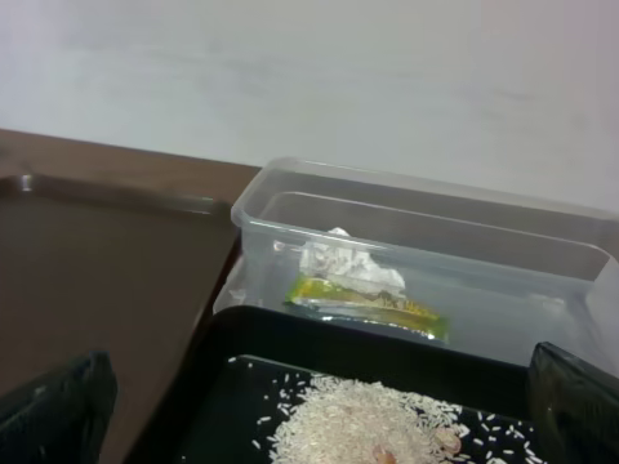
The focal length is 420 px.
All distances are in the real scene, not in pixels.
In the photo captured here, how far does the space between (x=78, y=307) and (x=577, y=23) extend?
595 millimetres

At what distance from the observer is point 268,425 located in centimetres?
26.5

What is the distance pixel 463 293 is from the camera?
38.5 centimetres

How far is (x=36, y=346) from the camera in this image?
0.30 meters

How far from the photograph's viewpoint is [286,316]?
11.56 inches

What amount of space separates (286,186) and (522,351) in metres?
0.24

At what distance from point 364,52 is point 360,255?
1.004 ft

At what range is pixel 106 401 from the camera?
9.3cm

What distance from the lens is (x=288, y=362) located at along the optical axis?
1.008ft

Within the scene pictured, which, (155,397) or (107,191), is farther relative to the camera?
(107,191)

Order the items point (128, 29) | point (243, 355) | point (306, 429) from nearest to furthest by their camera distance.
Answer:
1. point (306, 429)
2. point (243, 355)
3. point (128, 29)

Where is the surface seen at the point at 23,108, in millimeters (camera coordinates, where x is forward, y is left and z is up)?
(631, 433, 187)

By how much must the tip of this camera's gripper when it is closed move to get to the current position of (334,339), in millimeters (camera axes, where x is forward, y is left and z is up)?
(199, -17, -41)

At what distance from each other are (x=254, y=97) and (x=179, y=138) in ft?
0.44

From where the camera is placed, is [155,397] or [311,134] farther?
[311,134]

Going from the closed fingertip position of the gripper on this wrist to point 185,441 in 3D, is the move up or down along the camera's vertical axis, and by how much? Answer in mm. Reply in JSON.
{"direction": "down", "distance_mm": 92}

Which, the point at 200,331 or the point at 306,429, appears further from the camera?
the point at 200,331

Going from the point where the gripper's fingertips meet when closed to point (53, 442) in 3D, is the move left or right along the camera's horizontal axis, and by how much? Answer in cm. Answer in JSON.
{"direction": "left", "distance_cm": 4.7}

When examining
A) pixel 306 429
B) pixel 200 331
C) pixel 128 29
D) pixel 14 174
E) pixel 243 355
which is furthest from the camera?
pixel 128 29

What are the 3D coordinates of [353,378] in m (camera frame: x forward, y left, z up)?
(0.302, -0.032, -0.106)

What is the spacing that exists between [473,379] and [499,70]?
39.6 centimetres

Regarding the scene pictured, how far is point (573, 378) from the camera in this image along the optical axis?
0.08 m

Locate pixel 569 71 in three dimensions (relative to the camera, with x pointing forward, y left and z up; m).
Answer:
(0.497, -0.314, 0.194)

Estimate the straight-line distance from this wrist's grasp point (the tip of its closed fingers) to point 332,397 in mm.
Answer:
208

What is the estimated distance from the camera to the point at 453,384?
11.23 inches

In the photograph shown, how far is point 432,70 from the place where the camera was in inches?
20.49

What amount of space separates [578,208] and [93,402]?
16.00 inches
